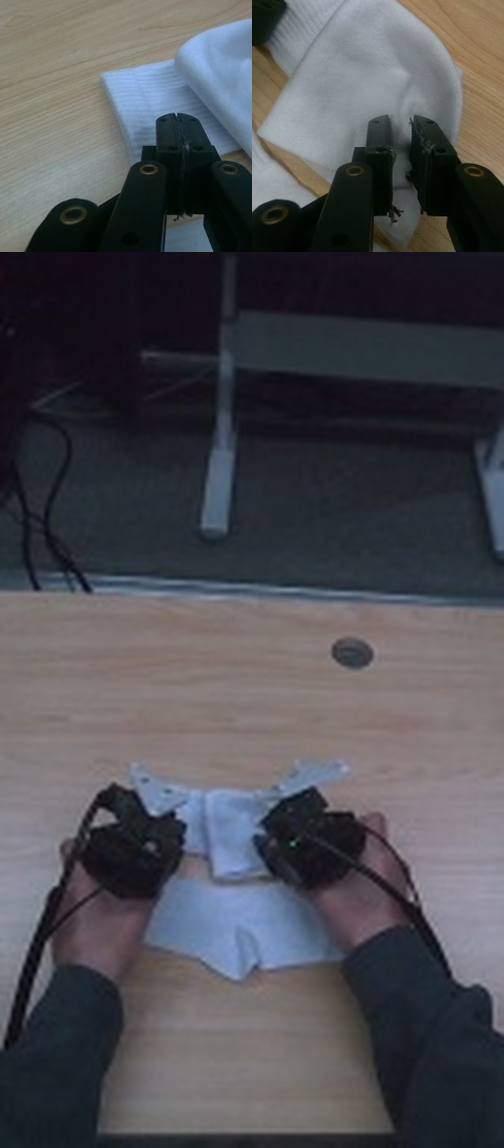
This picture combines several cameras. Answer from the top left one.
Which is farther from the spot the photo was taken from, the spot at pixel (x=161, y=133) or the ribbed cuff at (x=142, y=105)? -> the ribbed cuff at (x=142, y=105)
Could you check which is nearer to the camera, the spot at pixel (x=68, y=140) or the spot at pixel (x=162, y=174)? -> the spot at pixel (x=162, y=174)
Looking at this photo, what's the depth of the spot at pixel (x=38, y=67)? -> approx. 16.5 centimetres
